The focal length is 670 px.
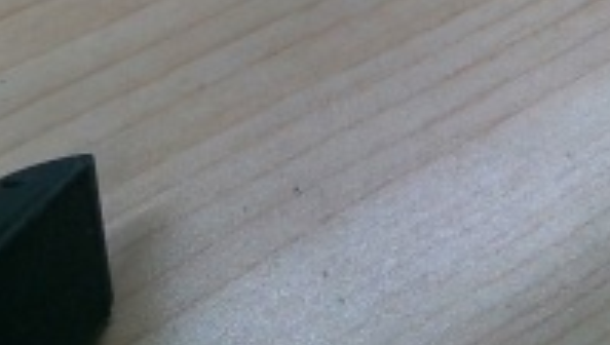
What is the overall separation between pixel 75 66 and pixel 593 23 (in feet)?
0.257

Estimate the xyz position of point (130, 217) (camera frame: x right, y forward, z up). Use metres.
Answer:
(-0.023, 0.091, -0.006)

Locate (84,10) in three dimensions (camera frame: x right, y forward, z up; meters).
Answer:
(-0.034, 0.106, 0.025)

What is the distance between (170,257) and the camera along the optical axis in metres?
0.088

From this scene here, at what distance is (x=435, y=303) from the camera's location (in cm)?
8.3

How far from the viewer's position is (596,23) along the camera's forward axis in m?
0.098

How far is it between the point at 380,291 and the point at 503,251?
0.017 metres

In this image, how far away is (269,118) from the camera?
0.313 feet

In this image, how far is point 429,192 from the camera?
0.089 metres

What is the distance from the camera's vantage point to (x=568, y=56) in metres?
0.096

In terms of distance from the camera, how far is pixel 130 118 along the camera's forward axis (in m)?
0.097

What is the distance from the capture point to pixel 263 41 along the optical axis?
0.101 meters

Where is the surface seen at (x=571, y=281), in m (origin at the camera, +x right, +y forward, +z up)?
(0.034, 0.082, -0.014)

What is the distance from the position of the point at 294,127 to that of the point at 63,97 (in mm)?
34

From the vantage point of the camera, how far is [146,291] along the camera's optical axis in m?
0.086

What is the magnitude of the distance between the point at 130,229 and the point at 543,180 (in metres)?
0.055

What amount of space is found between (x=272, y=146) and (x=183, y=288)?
0.022m
